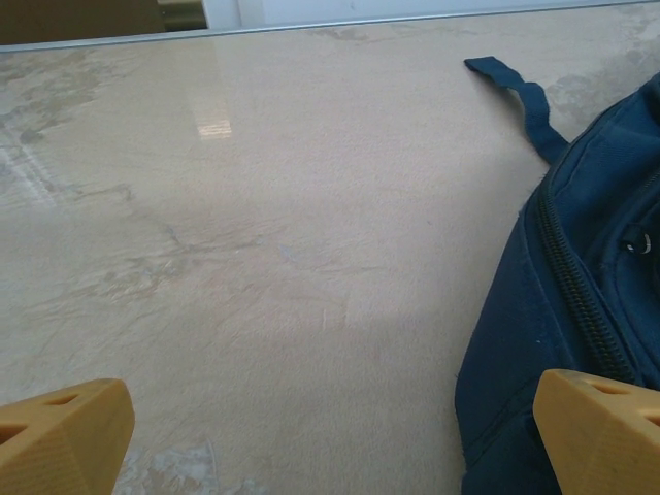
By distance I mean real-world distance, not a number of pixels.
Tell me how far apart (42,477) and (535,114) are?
0.288 m

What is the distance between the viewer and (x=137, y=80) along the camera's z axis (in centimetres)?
29.7

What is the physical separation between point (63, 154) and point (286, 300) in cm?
17.7

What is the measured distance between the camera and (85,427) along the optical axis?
7.7 cm

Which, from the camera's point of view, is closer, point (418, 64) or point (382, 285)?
point (382, 285)

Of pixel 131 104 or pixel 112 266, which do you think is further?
pixel 131 104

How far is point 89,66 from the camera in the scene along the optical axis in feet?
1.028

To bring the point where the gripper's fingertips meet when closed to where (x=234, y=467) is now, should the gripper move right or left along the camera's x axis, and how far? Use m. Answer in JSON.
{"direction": "left", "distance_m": 0.034}

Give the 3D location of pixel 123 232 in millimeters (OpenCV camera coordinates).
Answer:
(-104, -8, 206)

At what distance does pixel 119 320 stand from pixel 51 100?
202 millimetres

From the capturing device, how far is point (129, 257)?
0.644 feet

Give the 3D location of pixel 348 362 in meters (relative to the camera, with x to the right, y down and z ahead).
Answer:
(0.009, 0.047, 0.165)

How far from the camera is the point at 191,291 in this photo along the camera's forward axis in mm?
184

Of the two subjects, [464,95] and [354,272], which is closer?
[354,272]

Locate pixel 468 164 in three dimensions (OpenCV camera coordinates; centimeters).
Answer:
(8.4, -4.9, 23.8)

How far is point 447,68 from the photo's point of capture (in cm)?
30.1

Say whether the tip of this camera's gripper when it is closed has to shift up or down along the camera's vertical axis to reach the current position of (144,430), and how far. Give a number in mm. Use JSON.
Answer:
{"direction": "down", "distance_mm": 34}

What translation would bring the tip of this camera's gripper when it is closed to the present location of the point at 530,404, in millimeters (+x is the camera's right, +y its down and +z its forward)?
(56, 10, 21)

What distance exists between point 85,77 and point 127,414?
0.301m

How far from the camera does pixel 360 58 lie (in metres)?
0.313

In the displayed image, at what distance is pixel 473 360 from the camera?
0.484 ft

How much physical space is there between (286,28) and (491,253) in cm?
26.9

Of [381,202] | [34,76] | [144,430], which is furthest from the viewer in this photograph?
[34,76]

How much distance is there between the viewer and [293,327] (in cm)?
17.4

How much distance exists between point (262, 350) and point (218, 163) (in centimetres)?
12.2

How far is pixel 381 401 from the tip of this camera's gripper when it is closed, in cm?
7.0

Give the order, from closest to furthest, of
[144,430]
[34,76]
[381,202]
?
[144,430] < [381,202] < [34,76]
